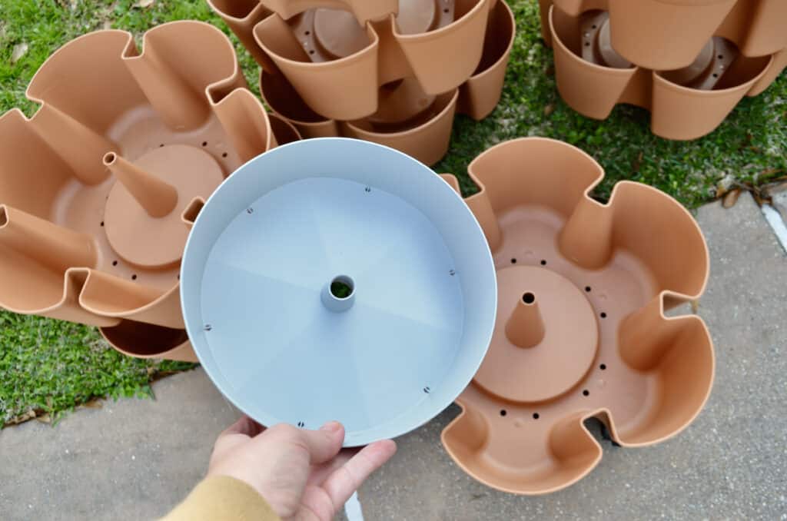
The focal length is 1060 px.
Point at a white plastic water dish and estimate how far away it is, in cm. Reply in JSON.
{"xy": [339, 289], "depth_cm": 84.3}
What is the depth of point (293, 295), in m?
0.808
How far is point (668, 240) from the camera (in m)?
0.899
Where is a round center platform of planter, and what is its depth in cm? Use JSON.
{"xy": [537, 336], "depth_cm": 91.2}
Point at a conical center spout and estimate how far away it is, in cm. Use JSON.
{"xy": [526, 323], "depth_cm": 88.8}
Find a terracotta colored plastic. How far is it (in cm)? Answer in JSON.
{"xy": [578, 320], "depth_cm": 93.3}
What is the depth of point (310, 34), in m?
0.969
